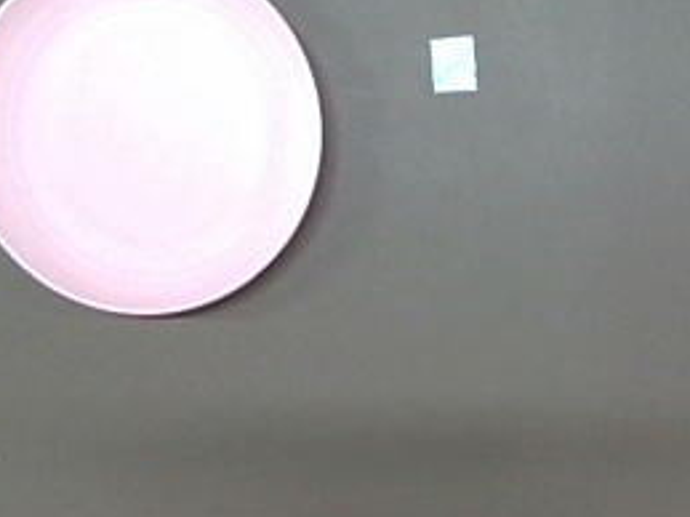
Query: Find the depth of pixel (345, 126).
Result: 58.4 cm.
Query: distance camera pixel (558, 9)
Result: 56.7 cm.
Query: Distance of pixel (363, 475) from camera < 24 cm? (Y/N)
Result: N.
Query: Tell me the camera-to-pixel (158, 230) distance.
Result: 59.4 cm.
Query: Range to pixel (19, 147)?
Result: 59.8 cm.
